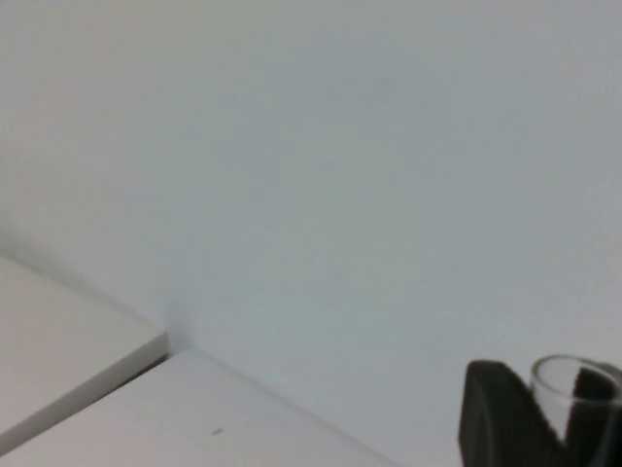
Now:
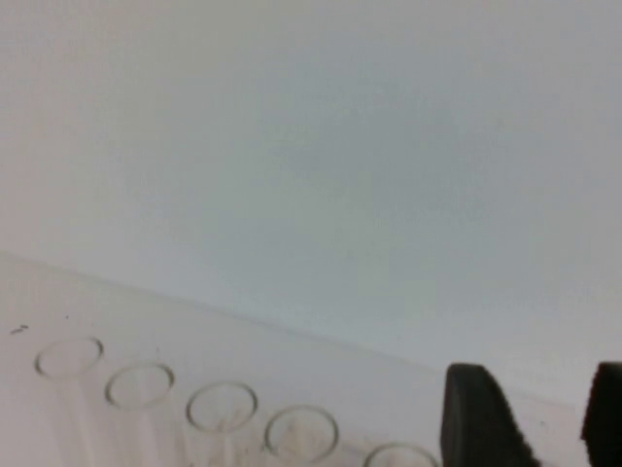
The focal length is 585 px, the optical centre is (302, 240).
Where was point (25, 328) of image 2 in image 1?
[217, 432]
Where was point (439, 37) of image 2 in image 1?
[517, 301]
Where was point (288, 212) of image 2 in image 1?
[405, 383]
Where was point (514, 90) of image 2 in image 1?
[574, 349]
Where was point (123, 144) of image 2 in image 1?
[293, 310]
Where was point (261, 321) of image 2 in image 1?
[382, 455]
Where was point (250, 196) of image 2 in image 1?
[378, 365]
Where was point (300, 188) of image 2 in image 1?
[415, 370]
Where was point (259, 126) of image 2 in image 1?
[387, 323]
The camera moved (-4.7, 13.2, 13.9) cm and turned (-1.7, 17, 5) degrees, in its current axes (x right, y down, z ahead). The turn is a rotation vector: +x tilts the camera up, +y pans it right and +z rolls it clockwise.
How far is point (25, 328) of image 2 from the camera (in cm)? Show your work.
Match in image 1: (217, 432)
Lens distortion: small
Corrected for the turn = (217, 432) rotated by (1.7, -17, -5) degrees = (47, 444)
Disparity in y = 444 - 328 = 116 px
Pixels from centre = 444 - 240 = 204 px
Depth = (focal length * move down - pixels from centre * move ahead) / disparity = (585 * 13.2 - 204 * 13.9) / 116 = (7722 - 2835.6) / 116 = 4886.4 / 116 = 42.1 cm
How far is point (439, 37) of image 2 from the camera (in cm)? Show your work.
Match in image 1: (517, 301)
Lens distortion: small
Corrected for the turn = (517, 301) rotated by (1.7, -17, -5) degrees = (338, 270)
Disparity in y = 270 - 37 = 233 px
Pixels from centre = 270 - 240 = 30 px
Depth = (focal length * move down - pixels from centre * move ahead) / disparity = (585 * 13.2 - 30 * 13.9) / 233 = (7722 - 417) / 233 = 7305 / 233 = 31.4 cm
